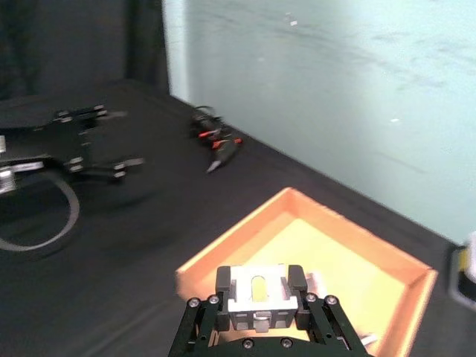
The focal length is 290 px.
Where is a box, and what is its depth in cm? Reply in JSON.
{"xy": [382, 286], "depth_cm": 34.8}
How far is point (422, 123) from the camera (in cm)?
62.5
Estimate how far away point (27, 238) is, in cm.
34.3
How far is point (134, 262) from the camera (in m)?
0.335
